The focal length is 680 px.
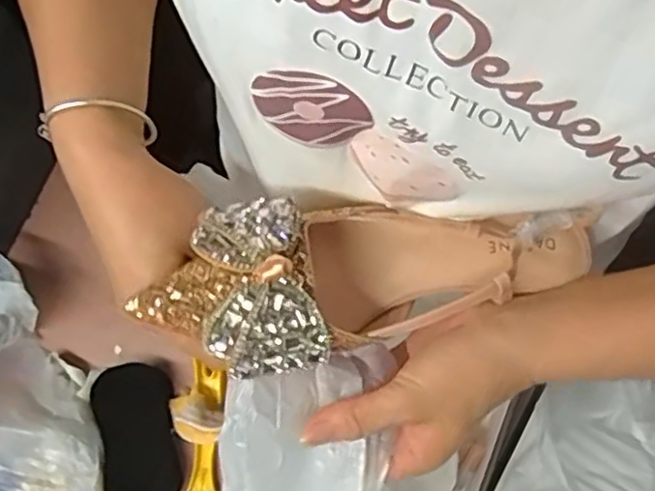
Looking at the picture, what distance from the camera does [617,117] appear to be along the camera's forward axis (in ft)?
0.791

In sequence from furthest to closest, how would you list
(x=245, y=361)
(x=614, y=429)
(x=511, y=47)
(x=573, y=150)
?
(x=614, y=429)
(x=245, y=361)
(x=573, y=150)
(x=511, y=47)

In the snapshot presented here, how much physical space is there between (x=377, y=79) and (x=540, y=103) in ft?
0.211

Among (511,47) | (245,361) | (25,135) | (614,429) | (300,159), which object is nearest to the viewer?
(511,47)

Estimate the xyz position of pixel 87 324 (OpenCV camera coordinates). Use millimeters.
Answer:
(-223, 74, 646)

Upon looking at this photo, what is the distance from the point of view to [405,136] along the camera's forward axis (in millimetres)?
294

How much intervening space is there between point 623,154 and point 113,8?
27.0 cm

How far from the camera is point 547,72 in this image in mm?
237

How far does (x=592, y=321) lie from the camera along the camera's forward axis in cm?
33.6

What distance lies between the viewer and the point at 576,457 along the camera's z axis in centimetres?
49.4

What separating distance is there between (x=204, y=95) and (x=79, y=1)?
227mm

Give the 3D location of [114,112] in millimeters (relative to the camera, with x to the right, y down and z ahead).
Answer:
(-106, -66, 353)

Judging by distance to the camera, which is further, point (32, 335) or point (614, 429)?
point (32, 335)

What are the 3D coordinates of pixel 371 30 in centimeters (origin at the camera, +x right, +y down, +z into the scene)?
(1.6, -7.9, 25.6)

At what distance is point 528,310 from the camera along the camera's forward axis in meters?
0.346

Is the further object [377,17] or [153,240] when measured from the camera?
[153,240]

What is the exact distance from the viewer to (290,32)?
267 millimetres

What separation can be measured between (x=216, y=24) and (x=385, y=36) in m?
0.073

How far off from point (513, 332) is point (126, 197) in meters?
0.204

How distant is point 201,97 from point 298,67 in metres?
0.321

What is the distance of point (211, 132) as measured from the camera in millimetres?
595

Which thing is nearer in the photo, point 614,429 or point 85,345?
point 614,429

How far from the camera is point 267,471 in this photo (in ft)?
1.141
